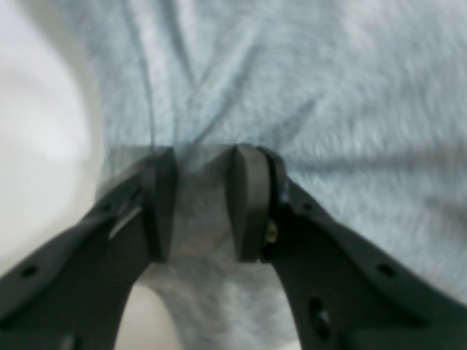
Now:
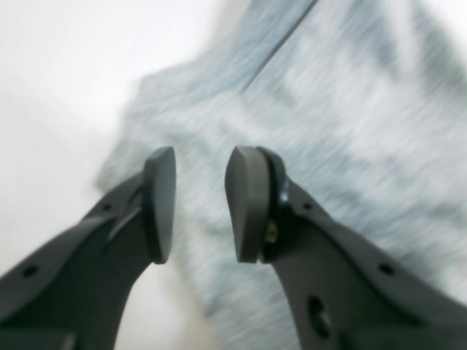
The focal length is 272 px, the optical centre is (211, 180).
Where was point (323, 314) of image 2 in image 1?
on the gripper
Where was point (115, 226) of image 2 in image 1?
on the gripper
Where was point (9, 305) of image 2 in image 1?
on the gripper
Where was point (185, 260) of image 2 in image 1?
hidden
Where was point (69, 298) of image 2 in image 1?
on the gripper
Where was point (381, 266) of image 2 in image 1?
on the gripper
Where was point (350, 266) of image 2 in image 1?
on the gripper
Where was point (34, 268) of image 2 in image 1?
on the gripper
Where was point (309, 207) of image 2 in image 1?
on the gripper
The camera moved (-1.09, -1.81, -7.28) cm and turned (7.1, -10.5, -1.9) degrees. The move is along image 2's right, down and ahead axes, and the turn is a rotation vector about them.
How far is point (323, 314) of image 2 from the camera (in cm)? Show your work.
In image 1: it moves with the camera, so can't triangulate
Depth ≈ 7.3 cm
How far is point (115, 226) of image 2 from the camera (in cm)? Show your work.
In image 1: it moves with the camera, so can't triangulate
Depth ≈ 7.8 cm
